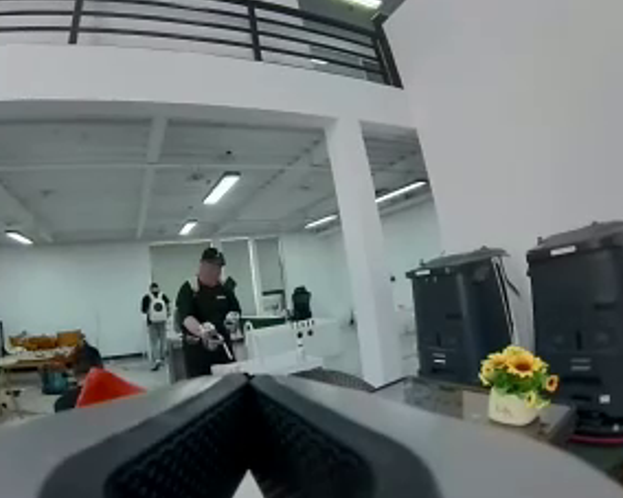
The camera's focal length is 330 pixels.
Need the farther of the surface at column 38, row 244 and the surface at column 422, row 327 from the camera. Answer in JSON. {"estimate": "surface at column 38, row 244"}
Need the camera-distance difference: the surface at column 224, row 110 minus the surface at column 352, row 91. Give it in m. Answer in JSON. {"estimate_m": -0.6}
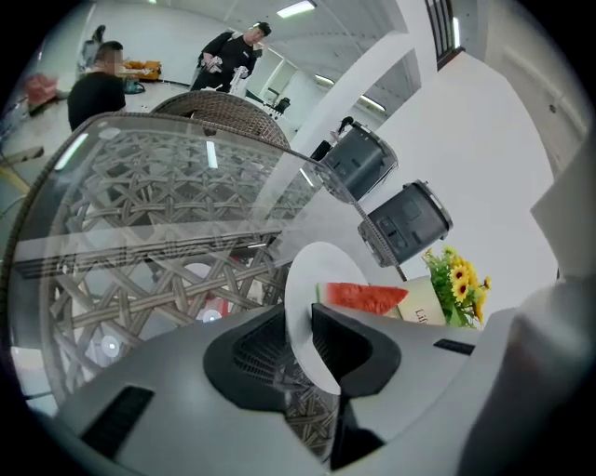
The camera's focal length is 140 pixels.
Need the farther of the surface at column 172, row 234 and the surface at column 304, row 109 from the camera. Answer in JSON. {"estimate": "surface at column 304, row 109"}
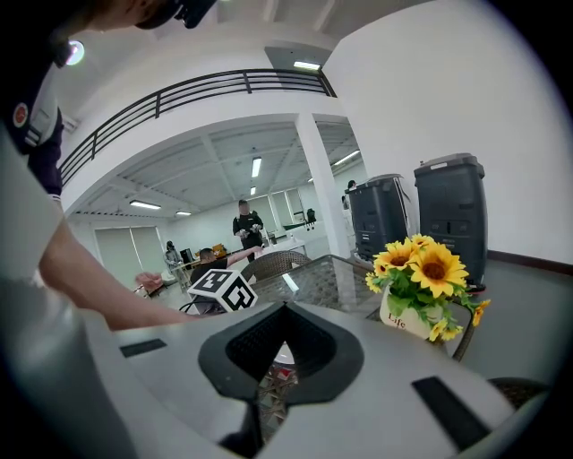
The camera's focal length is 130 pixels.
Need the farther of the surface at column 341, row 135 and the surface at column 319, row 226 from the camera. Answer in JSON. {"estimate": "surface at column 319, row 226"}
